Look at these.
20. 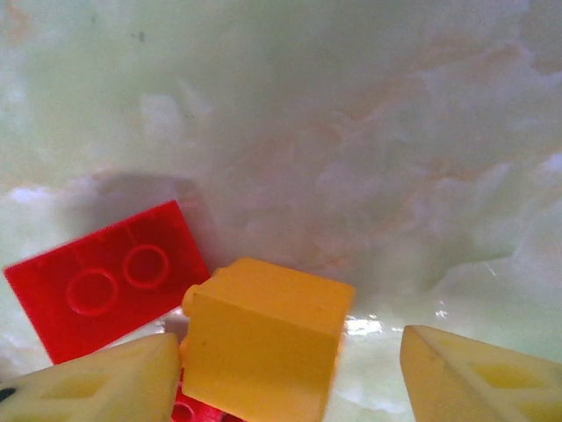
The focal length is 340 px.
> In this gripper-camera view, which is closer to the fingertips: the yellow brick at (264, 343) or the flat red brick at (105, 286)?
yellow brick
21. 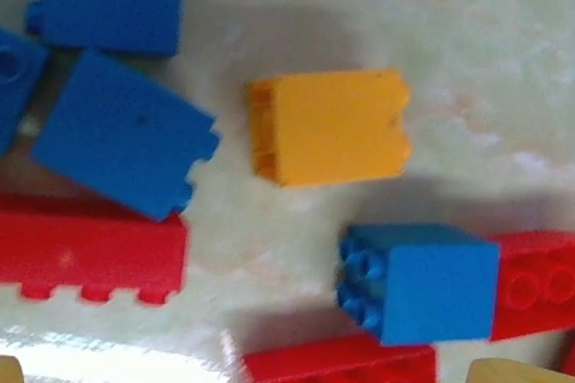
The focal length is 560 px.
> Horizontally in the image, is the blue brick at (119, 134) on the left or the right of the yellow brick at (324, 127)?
left
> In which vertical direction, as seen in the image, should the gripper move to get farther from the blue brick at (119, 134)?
down
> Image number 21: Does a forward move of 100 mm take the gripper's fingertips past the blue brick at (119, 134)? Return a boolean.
True
